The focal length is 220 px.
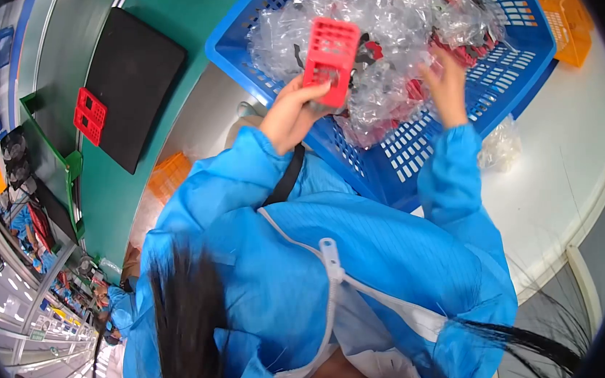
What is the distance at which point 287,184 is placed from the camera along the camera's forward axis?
357 mm

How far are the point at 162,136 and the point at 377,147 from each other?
0.56 metres

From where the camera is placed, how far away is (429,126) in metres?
0.48

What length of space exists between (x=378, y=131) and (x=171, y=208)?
56.3 cm

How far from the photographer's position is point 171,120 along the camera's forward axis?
417 mm

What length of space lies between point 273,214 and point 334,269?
0.12m

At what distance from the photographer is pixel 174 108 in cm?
40.0

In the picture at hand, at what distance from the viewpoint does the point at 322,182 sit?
0.36m

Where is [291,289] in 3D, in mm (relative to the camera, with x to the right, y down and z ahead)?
(-7, 66, 136)

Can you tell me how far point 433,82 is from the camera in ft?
0.91

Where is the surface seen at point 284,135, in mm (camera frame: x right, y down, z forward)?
(-23, -71, 291)

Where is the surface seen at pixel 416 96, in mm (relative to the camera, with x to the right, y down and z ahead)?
(325, -257, 530)

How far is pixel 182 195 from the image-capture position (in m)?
0.28

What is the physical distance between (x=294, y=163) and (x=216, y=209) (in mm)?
164

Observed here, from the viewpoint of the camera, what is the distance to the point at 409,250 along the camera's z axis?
6.52 inches

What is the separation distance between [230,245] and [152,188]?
40.39 inches

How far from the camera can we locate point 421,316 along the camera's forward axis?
0.10m

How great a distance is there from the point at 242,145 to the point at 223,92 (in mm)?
805
